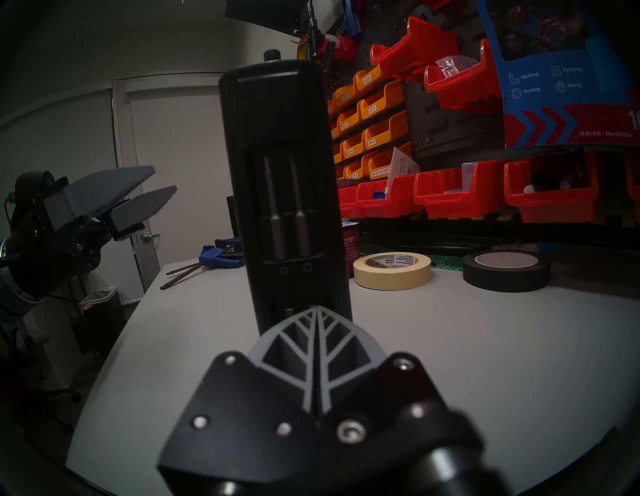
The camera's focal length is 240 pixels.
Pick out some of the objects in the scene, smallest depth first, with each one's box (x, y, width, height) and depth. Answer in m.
black tape roll: [463, 250, 87, 42], 0.259 m
red plastic bin: [424, 39, 78, 75], 0.285 m
red plastic bin: [413, 161, 93, 57], 0.306 m
beige masking tape roll: [354, 252, 77, 38], 0.318 m
red plastic bin: [370, 16, 88, 66], 0.348 m
green cutting mat: [360, 252, 103, 20], 0.388 m
red plastic bin: [356, 175, 67, 43], 0.441 m
orange plastic bin: [358, 80, 46, 40], 0.523 m
red plastic bin: [338, 186, 28, 32], 0.542 m
orange plastic bin: [362, 110, 47, 40], 0.605 m
blue clamp: [199, 247, 46, 21], 0.607 m
orange plastic bin: [369, 142, 43, 38], 0.618 m
orange plastic bin: [340, 132, 24, 28], 0.657 m
orange plastic bin: [332, 144, 10, 20], 0.787 m
black trash can: [80, 286, 46, 74], 1.587 m
white door: [129, 86, 103, 182], 2.053 m

